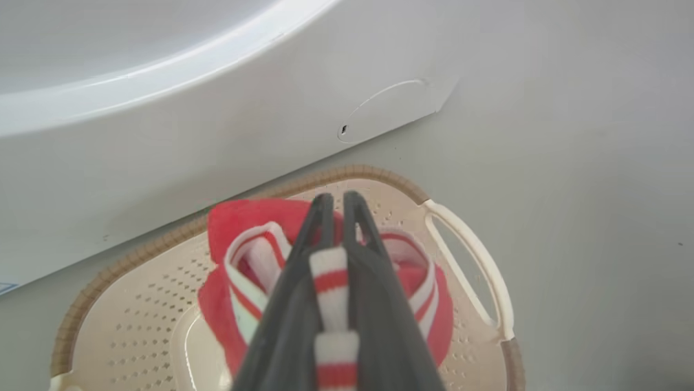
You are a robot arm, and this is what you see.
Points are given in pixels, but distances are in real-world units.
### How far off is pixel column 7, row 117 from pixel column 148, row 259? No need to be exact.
0.13 m

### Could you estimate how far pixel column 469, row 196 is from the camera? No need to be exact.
0.45 m

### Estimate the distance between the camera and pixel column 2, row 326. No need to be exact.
0.36 m

